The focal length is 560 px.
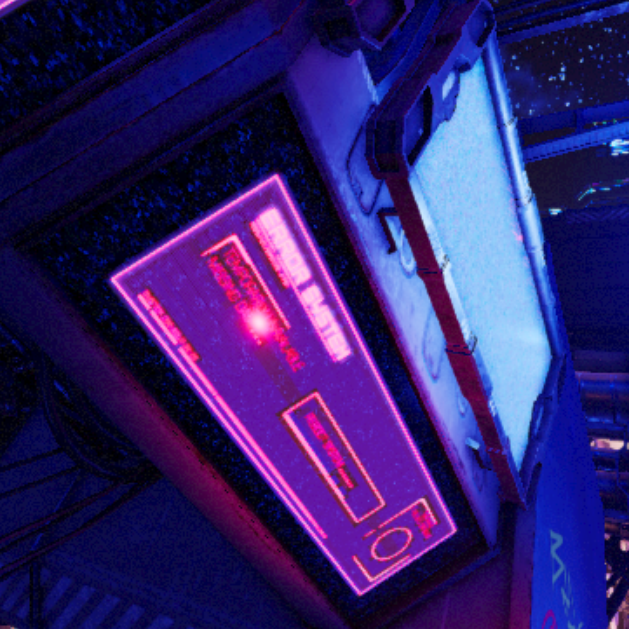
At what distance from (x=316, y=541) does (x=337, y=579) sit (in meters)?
0.60

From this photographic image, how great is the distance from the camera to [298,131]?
101 inches

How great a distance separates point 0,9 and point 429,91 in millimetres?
2070

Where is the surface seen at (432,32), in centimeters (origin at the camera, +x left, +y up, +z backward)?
(-69, 168, -326)

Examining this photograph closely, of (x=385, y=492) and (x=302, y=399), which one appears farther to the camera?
(x=385, y=492)

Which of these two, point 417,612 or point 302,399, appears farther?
point 417,612

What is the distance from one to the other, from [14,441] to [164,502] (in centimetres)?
611

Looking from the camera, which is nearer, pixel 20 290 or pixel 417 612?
pixel 20 290

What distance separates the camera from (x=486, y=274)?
410 centimetres

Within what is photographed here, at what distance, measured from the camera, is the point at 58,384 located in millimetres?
6862

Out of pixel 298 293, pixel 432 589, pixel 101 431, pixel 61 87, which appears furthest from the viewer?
pixel 432 589

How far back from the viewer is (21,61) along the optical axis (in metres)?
1.97

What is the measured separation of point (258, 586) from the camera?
6.06 metres

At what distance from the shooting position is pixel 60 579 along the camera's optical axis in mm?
7154

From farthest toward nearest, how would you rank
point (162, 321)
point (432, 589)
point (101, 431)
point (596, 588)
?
point (596, 588) → point (432, 589) → point (101, 431) → point (162, 321)

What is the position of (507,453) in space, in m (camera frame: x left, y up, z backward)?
(-1.37, -0.99, -4.50)

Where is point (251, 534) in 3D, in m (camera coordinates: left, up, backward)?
(0.47, -1.51, -4.08)

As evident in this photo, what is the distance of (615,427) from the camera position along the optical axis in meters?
15.0

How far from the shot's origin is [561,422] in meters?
7.78

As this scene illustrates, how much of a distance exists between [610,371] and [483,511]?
13587mm

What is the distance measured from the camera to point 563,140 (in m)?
5.56

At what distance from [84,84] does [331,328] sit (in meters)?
1.97

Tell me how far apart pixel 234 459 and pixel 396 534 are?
186 centimetres
